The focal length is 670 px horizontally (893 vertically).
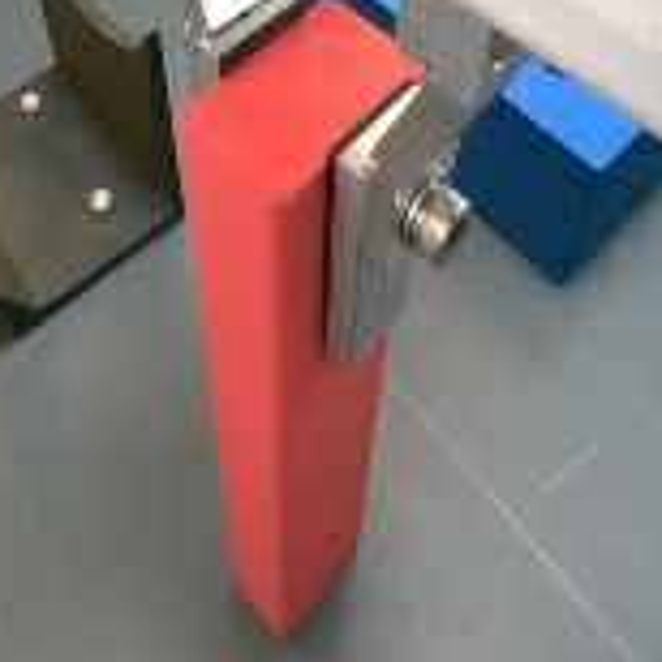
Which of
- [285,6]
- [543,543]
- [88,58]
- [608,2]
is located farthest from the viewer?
[88,58]

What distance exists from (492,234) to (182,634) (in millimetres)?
196

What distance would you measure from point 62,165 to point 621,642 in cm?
29.1

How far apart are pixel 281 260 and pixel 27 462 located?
17.8 centimetres

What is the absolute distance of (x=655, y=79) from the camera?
0.069m

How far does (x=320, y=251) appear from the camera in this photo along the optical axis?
135mm

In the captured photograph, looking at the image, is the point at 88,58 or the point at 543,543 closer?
the point at 543,543

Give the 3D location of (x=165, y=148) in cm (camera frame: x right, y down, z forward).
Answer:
(-7.4, -6.1, 29.9)

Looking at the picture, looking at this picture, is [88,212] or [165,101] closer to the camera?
[165,101]

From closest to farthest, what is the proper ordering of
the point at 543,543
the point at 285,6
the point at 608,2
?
the point at 608,2
the point at 285,6
the point at 543,543

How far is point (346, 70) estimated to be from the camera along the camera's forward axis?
133 millimetres

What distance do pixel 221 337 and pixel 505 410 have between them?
0.155 meters

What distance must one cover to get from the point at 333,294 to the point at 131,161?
224 mm

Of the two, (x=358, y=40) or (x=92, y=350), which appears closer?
(x=358, y=40)

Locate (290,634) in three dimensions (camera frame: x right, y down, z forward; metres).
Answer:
(-0.014, 0.078, 0.224)

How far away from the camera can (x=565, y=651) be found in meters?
0.228

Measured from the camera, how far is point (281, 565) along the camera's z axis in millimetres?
197

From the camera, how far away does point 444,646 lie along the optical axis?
8.94 inches

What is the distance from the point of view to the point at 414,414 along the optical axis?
273 millimetres

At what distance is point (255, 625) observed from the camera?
0.228 metres

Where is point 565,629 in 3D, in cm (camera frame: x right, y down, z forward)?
(8.0, 7.7, 23.2)

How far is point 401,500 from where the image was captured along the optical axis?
25.3 cm

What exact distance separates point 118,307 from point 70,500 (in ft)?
0.244
